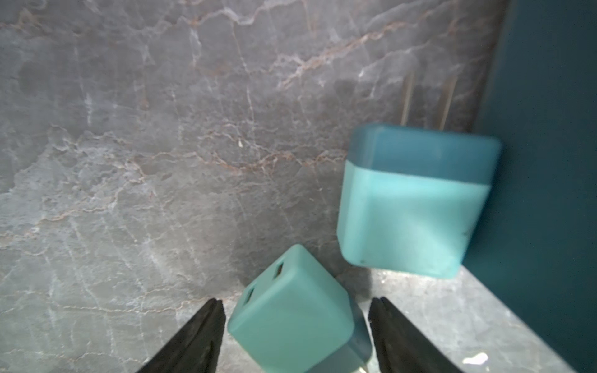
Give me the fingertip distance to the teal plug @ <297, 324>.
0.8 inches.
